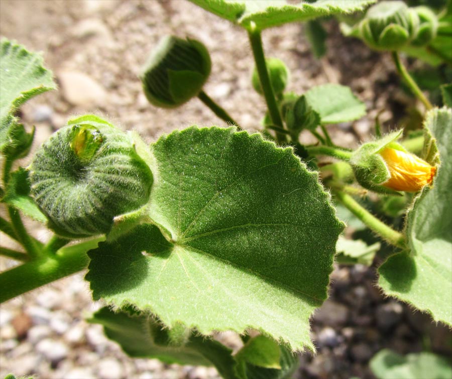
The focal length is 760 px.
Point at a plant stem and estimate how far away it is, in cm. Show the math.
Pixel: (266, 81)
Edges: (252, 28), (282, 142)
Size in the image = √((282 − 252)² + (142 − 28)²) = 118 px
Physical size ≈ 2.2 cm
Distance = focal length × physical size / size in the image = 760 × 2.2 / 118 = 14.2 cm
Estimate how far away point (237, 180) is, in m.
0.120
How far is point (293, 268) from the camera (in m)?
0.119
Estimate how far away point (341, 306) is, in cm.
23.7
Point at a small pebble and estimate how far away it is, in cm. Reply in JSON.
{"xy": [52, 350], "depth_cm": 22.3}
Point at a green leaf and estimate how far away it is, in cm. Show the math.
Pixel: (225, 239)
Edges: (90, 255), (339, 223)
Size in the image = √((339 − 90)² + (255 − 223)²) = 251 px
Physical size ≈ 3.9 cm
Distance = focal length × physical size / size in the image = 760 × 3.9 / 251 = 11.8 cm
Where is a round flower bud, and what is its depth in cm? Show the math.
Pixel: (88, 177)
Edges: (42, 211), (133, 142)
Size in the image = √((133 − 42)² + (211 − 142)²) = 114 px
Physical size ≈ 1.7 cm
Distance = focal length × physical size / size in the image = 760 × 1.7 / 114 = 11.3 cm
